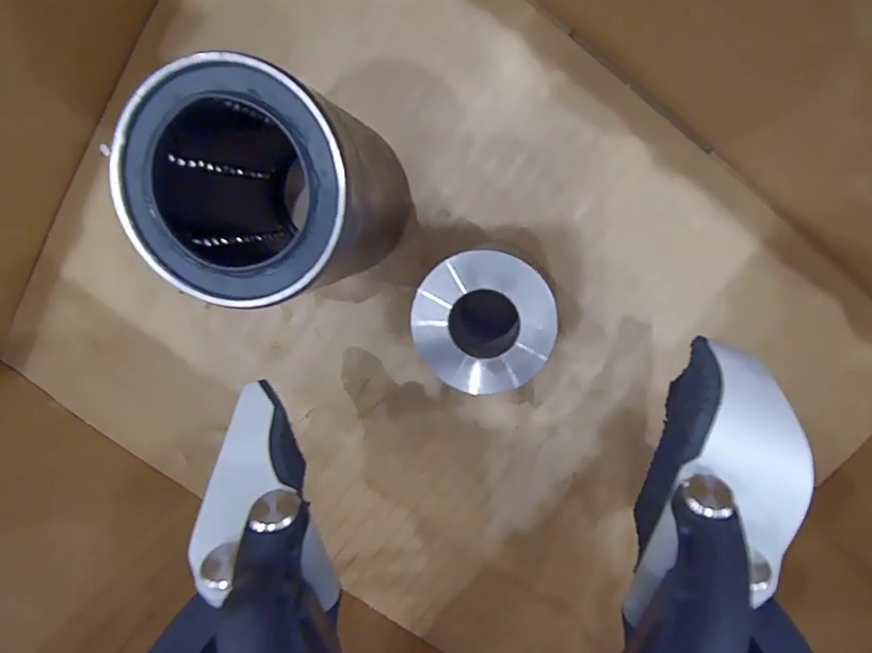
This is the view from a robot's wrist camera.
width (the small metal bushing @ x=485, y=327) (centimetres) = 3.7
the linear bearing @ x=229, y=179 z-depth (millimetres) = 132
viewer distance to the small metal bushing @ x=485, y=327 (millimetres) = 135
